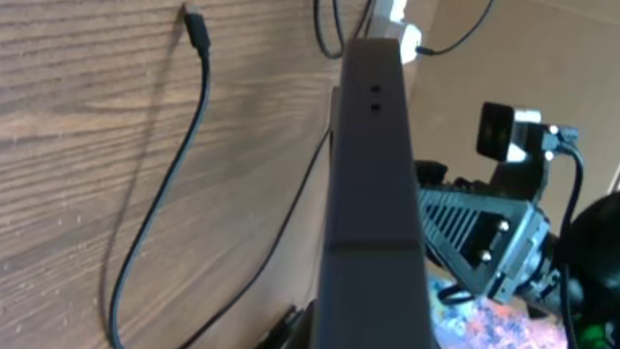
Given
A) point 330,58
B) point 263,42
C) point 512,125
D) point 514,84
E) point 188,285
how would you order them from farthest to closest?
point 514,84, point 330,58, point 188,285, point 263,42, point 512,125

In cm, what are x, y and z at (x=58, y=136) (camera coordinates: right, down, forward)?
(-12.0, -1.9, 26.8)

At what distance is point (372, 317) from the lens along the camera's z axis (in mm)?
69

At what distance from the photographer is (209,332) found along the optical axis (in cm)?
53.0

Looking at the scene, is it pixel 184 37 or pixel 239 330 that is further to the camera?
pixel 239 330

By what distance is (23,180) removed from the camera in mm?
258

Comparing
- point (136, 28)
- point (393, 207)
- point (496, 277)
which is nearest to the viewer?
point (393, 207)

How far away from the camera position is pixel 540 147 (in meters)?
0.343

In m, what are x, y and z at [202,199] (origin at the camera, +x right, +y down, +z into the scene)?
(-0.081, 0.019, 0.418)

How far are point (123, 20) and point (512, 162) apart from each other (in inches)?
10.24

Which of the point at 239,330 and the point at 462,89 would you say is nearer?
the point at 239,330

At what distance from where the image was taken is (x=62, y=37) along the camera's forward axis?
0.246 m

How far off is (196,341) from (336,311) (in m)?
0.475

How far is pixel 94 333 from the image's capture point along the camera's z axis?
35.9 centimetres

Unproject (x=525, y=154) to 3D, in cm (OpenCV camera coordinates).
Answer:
(15.0, -1.4, 34.9)

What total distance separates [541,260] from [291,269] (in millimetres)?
397

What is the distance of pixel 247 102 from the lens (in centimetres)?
42.8

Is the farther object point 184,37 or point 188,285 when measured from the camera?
point 188,285

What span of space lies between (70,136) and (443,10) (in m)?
0.868

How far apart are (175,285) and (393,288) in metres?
0.385

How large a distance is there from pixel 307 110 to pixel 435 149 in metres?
0.572

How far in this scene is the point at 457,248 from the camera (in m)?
0.319

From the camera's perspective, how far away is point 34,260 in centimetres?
28.5
